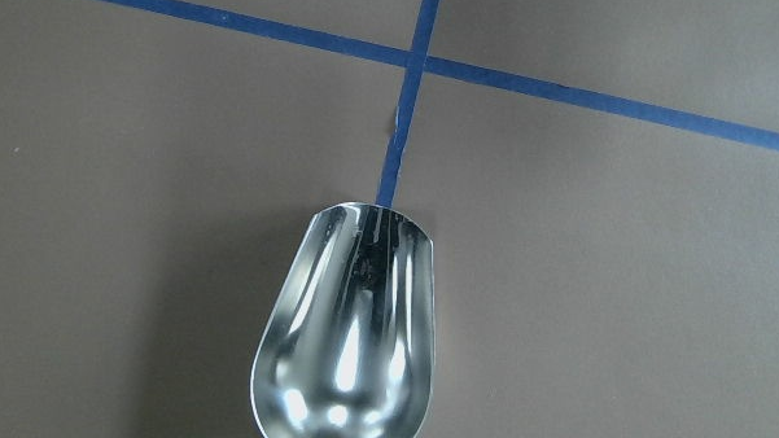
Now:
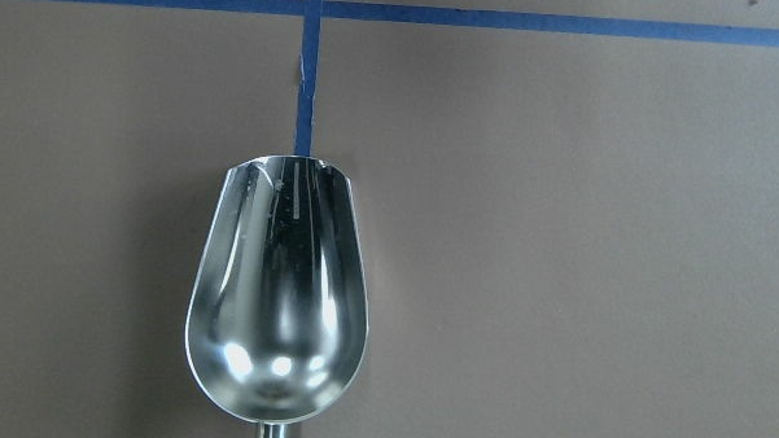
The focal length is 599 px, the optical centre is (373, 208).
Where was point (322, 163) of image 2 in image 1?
[406, 219]
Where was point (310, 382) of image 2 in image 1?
[364, 437]
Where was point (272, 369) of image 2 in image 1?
[328, 417]
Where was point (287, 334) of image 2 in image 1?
[348, 385]
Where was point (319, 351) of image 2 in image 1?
[376, 406]
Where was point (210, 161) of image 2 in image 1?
[290, 198]
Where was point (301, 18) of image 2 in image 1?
[403, 70]
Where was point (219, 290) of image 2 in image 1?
[288, 331]
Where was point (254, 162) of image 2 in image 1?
[338, 207]
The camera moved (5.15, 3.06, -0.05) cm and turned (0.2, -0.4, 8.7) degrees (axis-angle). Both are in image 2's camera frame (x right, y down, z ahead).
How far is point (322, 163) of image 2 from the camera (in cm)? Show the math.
In image 1: (406, 219)
Lens distortion: small
Corrected for the turn = (406, 219) rotated by (-0.2, 0.4, -8.7) degrees = (412, 216)
Shift in x = 412 - 322 = 90 px
Pixels from centre = 412 - 373 = 39 px
Depth = (focal length * move right - pixels from centre * move ahead) / shift = (599 * 5.15 - 39 * (-0.05)) / 90 = (3084.85 - (-1.95)) / 90 = 3086.8 / 90 = 34.3 cm
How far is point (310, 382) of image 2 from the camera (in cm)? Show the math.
In image 1: (364, 437)
Lens distortion: small
Corrected for the turn = (364, 437) rotated by (-0.2, 0.4, -8.7) degrees = (403, 438)
Shift in x = 403 - 310 = 93 px
Pixels from centre = 403 - 373 = 30 px
Depth = (focal length * move right - pixels from centre * move ahead) / shift = (599 * 5.15 - 30 * (-0.05)) / 93 = (3084.85 - (-1.5)) / 93 = 3086.35 / 93 = 33.2 cm
